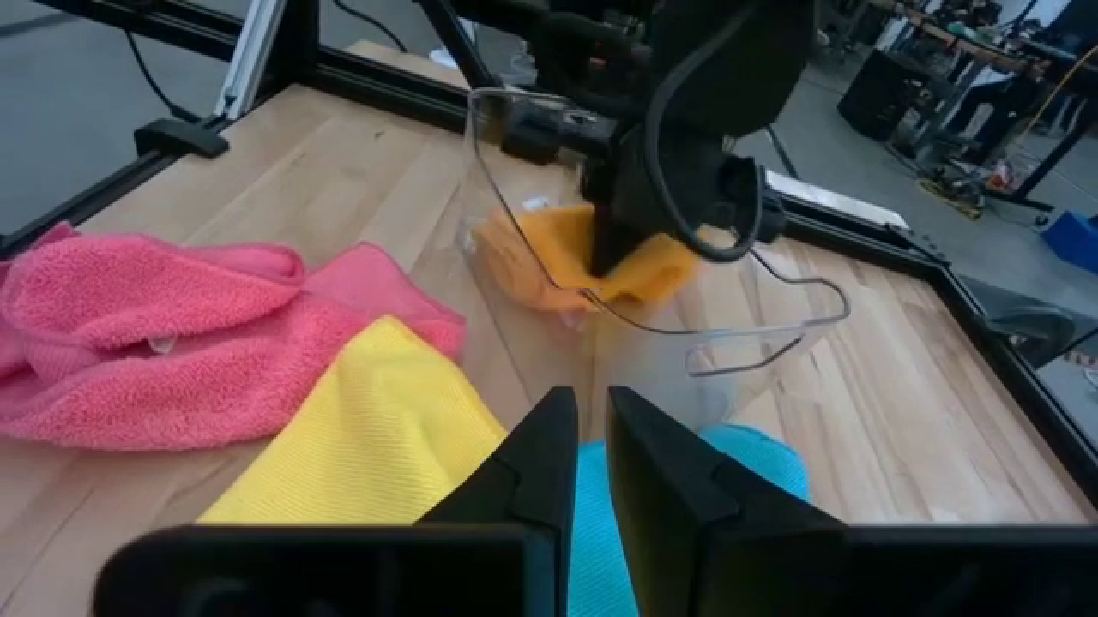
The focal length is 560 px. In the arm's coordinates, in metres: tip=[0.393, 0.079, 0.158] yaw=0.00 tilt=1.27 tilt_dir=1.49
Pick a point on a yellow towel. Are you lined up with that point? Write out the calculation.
Yellow towel: at (390, 434)
Where the gripper would land, going straight down: below the image
Error right in the image ≈ -0.045 m
Error up in the image ≈ 0.079 m
Image right, in the arm's axes = (cos(yaw), sin(yaw)) = (cos(0.00), sin(0.00)) = (1.000, 0.000)
Image up, in the arm's axes = (-sin(yaw), cos(yaw)) = (0.000, 1.000)
Move = error right × image right + error up × image up = -0.045 × (1.000, 0.000) + 0.079 × (0.000, 1.000) = (-0.045, 0.079) m
Target = tip + move = (0.393, 0.079) + (-0.045, 0.079) = (0.348, 0.158) m
Length of the move = √((-0.045)² + 0.079²) = 0.091 m
Lined up (within 0.02 m)? 0.091 ≥ 0.02, so no
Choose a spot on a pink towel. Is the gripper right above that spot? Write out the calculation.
Pink towel: at (168, 341)
Where the gripper would land, going straight down: below the image
Error right in the image ≈ -0.161 m
Error up in the image ≈ 0.129 m
Image right, in the arm's axes = (cos(yaw), sin(yaw)) = (cos(0.00), sin(0.00)) = (1.000, 0.000)
Image up, in the arm's axes = (-sin(yaw), cos(yaw)) = (0.000, 1.000)
Move = error right × image right + error up × image up = -0.161 × (1.000, 0.000) + 0.129 × (0.000, 1.000) = (-0.161, 0.129) m
Target = tip + move = (0.393, 0.079) + (-0.161, 0.129) = (0.232, 0.208) m
Length of the move = √((-0.161)² + 0.129²) = 0.206 m
Lined up (within 0.02 m)? 0.206 ≥ 0.02, so no
